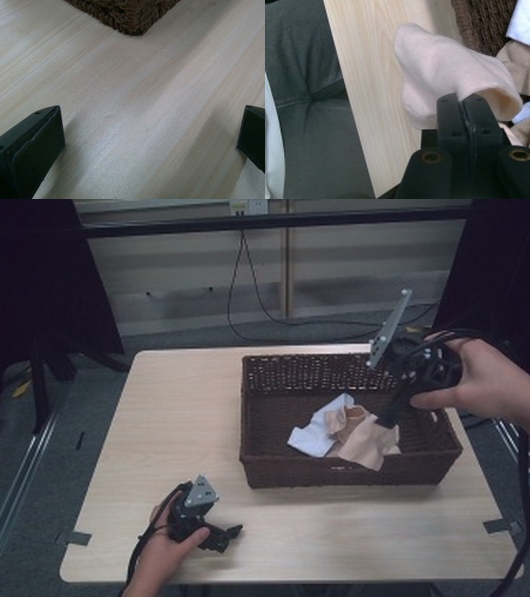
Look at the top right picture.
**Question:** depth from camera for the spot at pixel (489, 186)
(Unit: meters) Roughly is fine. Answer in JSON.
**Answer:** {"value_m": 0.08}

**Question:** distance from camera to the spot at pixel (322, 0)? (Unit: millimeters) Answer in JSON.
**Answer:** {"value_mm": 476}

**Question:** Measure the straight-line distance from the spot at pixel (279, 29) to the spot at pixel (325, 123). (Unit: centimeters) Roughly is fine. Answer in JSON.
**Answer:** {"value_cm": 18}

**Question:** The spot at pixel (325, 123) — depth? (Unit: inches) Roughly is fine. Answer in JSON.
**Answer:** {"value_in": 19}

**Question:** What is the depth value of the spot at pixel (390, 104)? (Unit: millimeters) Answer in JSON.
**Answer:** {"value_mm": 360}

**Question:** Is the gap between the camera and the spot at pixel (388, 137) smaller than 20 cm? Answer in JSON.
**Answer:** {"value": false}

